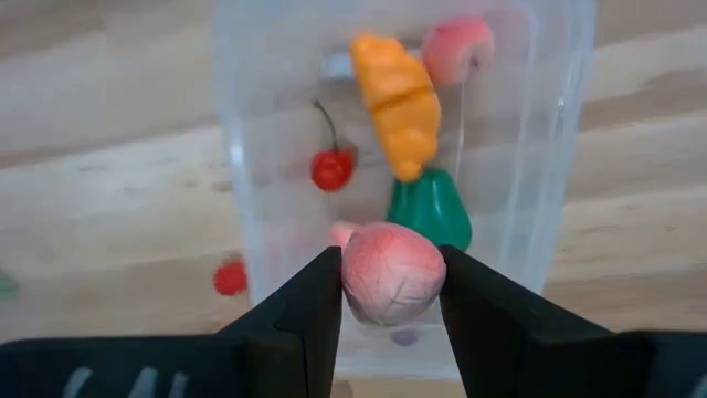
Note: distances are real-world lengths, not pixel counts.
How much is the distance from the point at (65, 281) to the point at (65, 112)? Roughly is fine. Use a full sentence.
Taking depth into account, the point at (65, 281) and the point at (65, 112) are 6 in apart.

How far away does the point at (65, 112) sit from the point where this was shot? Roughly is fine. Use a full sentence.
The distance from the camera to the point at (65, 112) is 9 in.

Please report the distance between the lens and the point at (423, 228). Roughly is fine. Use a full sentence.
The camera sees the point at (423, 228) at a depth of 7 in.

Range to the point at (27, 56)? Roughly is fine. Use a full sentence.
The distance between the camera and the point at (27, 56) comes out to 9 in.

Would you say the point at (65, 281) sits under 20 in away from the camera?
Yes

